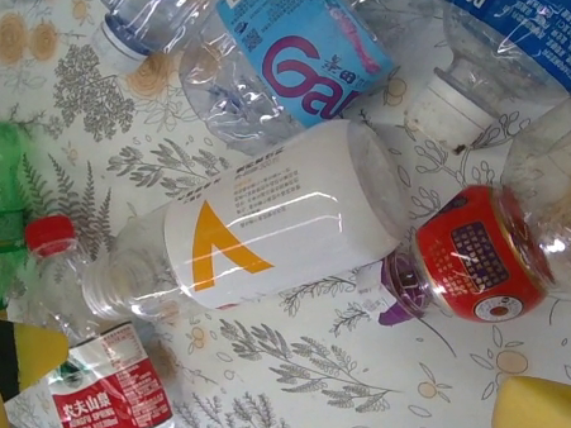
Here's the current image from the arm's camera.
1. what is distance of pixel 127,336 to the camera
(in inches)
Along the camera's viewing axis, pixel 127,336 is 11.8 inches out.
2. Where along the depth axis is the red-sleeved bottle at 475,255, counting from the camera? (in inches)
The camera is separated from the red-sleeved bottle at 475,255 by 7.5 inches.
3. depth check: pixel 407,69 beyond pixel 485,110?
yes
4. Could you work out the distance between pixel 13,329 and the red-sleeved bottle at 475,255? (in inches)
In the real scene, pixel 13,329 and the red-sleeved bottle at 475,255 are separated by 8.7 inches, point to point.
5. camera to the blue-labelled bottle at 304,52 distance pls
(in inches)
The blue-labelled bottle at 304,52 appears at a camera distance of 8.6 inches.
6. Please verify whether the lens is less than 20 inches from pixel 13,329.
yes
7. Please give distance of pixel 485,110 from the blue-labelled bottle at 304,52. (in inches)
The vector from pixel 485,110 to the blue-labelled bottle at 304,52 has a length of 3.1 inches.
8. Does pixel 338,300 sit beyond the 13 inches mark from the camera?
no
